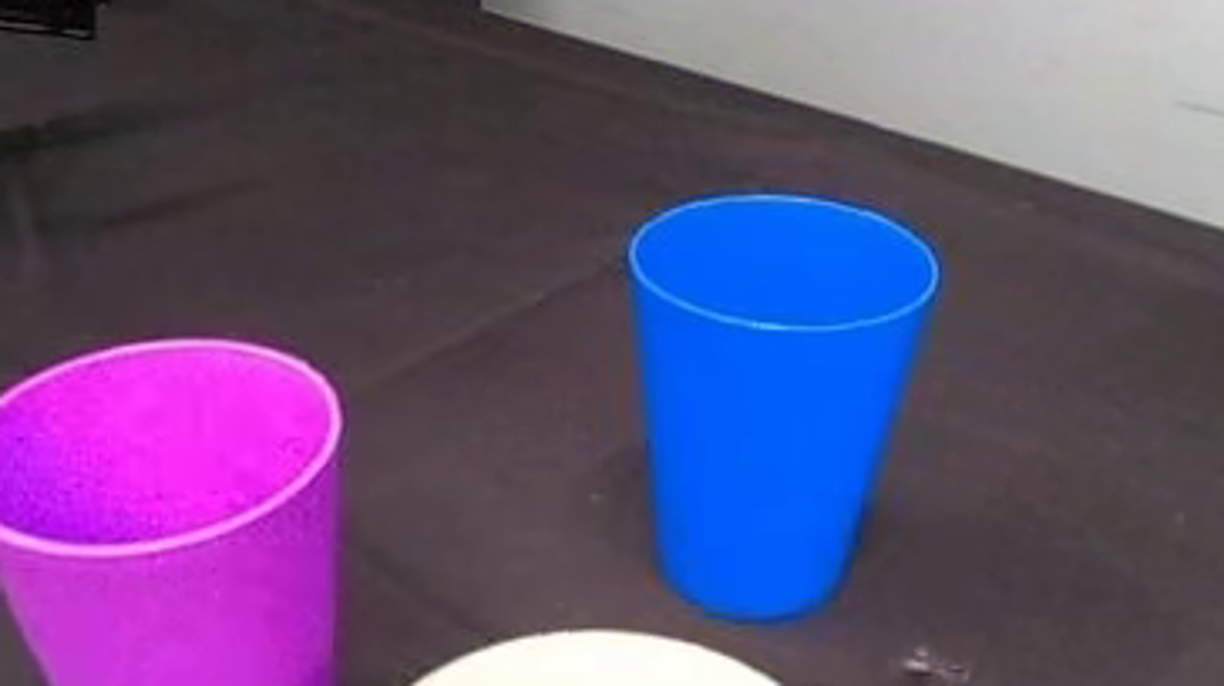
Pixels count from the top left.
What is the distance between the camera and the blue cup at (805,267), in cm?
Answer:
30.8 centimetres
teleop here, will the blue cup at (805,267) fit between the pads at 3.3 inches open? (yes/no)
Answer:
Yes
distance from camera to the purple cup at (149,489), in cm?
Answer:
25.6 centimetres
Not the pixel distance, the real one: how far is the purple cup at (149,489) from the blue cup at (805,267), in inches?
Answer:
6.1 inches
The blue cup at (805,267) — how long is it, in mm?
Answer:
96 millimetres
